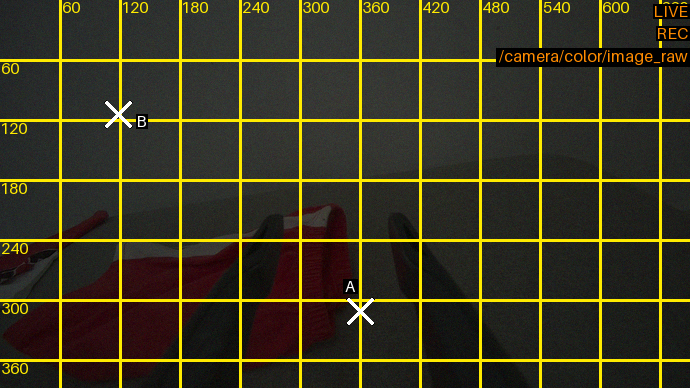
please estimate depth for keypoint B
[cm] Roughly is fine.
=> 59 centimeters
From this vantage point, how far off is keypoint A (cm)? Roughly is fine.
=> 21 centimeters
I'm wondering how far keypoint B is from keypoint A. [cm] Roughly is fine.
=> 71 centimeters
